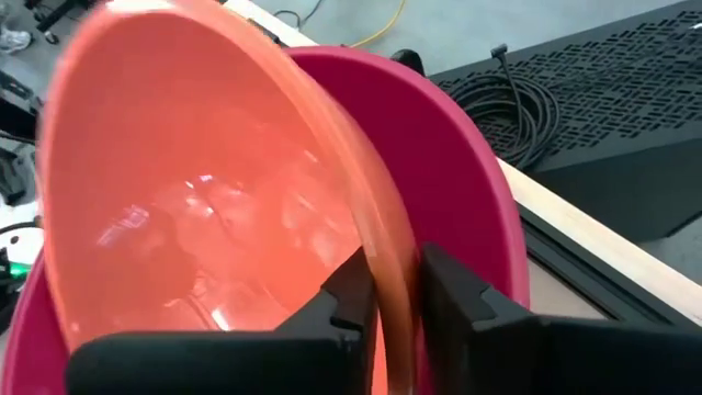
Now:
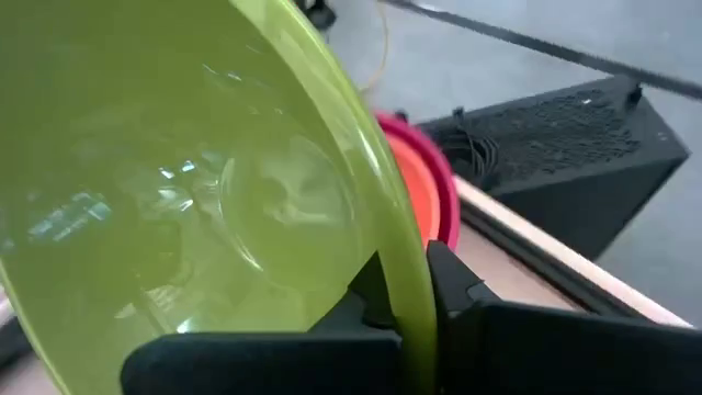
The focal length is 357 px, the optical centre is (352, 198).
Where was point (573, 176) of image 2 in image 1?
[668, 139]
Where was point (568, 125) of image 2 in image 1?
[662, 65]
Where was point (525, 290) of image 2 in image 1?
hidden
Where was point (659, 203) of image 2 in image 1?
out of view
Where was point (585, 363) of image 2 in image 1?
on the gripper
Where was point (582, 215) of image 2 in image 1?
[670, 192]
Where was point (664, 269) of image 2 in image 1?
out of view
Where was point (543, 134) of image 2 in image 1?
[622, 79]
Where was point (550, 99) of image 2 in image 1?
[633, 27]
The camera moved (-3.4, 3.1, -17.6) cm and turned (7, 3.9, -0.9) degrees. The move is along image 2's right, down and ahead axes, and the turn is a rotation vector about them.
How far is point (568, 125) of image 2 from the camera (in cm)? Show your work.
Same point in image 1: (662, 65)
Lens distortion: small
Corrected for the turn = (662, 65) rotated by (-7, -3.9, 0.9) degrees = (614, 123)
Parallax in x = 614 - 568 = 46 px
Pixels from centre = 614 - 352 = 262 px
Depth = (focal length × move right - pixels from centre × move ahead) / parallax = (357 × (-3.4) - 262 × (-17.6)) / 46 = (-1213.8 - (-4611.2)) / 46 = 3397.4 / 46 = 73.9 cm
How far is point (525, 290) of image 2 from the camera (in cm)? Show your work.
Same point in image 1: hidden, so can't triangulate
Depth ≈ 36.7 cm
